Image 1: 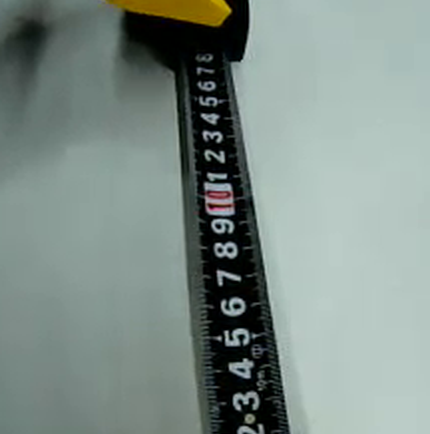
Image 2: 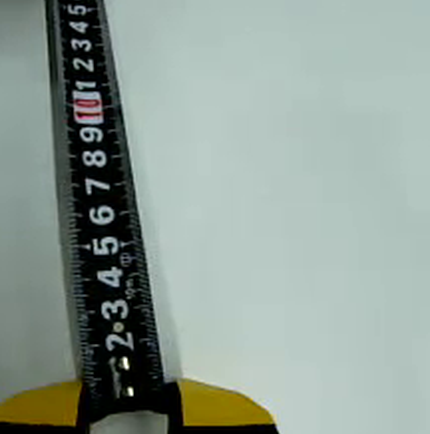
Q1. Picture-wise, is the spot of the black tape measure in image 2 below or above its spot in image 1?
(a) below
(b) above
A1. (b)

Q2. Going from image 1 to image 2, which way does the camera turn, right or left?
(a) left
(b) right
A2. (b)

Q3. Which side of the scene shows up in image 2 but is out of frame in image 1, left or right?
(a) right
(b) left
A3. (a)

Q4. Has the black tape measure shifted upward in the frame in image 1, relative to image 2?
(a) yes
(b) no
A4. (b)

